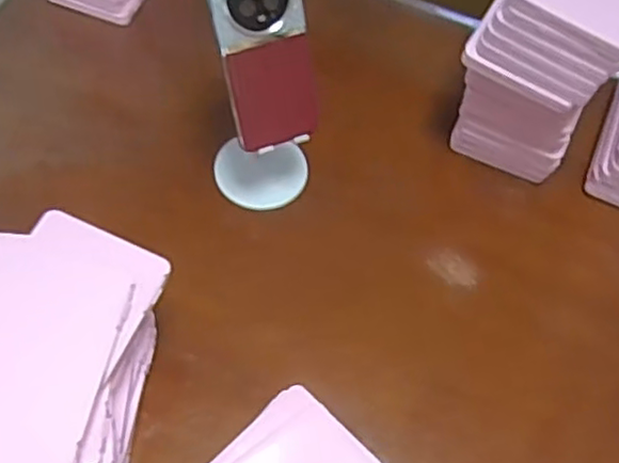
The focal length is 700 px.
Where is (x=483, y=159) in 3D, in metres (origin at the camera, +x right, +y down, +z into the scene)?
(0.187, -0.076, 0.768)

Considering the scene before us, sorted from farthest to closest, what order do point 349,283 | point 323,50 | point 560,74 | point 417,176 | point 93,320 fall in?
point 323,50 > point 417,176 > point 349,283 > point 560,74 > point 93,320

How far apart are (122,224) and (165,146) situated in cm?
10.7

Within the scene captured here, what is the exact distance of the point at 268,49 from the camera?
61.3 cm

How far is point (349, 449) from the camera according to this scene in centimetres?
56.9

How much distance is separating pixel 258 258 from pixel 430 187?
0.218m

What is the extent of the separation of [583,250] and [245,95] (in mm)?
393

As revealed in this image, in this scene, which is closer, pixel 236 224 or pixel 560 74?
pixel 560 74

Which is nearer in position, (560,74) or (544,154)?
(560,74)

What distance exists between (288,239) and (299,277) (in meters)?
0.043

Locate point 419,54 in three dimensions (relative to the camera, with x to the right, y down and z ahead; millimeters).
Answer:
(131, -209, 863)

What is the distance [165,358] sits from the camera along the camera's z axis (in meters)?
0.648

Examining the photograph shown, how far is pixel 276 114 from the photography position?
2.078 ft

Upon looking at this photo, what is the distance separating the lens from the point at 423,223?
2.470 feet

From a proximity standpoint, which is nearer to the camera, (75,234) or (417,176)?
(75,234)

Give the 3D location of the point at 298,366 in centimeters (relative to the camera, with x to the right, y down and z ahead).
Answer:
(-1.1, 12.8, 65.4)

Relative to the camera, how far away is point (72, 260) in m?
0.524

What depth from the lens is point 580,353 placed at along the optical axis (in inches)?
27.03

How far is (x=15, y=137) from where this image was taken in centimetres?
74.9

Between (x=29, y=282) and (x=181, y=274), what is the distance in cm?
19.3

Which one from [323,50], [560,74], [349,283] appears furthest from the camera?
[323,50]

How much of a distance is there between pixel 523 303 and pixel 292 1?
0.368m

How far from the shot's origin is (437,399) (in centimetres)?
64.1
